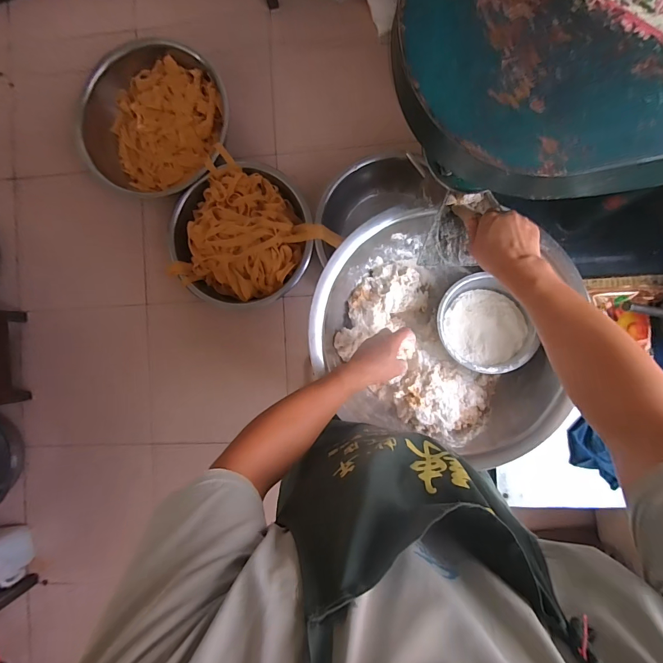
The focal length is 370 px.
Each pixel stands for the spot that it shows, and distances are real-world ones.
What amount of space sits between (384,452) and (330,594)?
172mm

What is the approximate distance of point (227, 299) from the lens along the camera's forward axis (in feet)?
4.661

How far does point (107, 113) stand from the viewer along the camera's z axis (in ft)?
4.651

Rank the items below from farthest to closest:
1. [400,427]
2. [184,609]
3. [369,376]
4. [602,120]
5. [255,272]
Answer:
[255,272], [400,427], [369,376], [602,120], [184,609]

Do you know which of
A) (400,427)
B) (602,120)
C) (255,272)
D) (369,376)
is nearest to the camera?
(602,120)

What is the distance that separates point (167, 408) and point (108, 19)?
171.5 cm

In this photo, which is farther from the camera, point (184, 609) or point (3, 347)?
point (3, 347)

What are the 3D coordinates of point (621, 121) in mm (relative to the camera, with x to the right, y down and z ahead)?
(247, -179, 312)

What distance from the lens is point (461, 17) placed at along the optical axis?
0.322m

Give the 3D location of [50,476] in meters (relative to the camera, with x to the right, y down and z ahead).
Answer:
(-1.187, 0.613, 1.545)

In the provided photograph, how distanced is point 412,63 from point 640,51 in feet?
0.631

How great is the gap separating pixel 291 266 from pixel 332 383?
0.897 metres

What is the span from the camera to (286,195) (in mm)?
1429

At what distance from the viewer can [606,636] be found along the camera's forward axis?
228 millimetres

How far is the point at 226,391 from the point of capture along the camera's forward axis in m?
1.581

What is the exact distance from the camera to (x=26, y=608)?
5.176 ft

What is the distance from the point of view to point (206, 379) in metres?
1.582

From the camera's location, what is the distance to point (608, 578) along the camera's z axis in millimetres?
269

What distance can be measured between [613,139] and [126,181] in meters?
1.667

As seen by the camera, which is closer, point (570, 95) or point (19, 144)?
point (570, 95)

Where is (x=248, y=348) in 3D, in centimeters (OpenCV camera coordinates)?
(-35.2, 7.3, 155.3)

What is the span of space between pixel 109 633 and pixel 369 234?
59.8cm

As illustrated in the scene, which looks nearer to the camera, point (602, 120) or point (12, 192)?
point (602, 120)
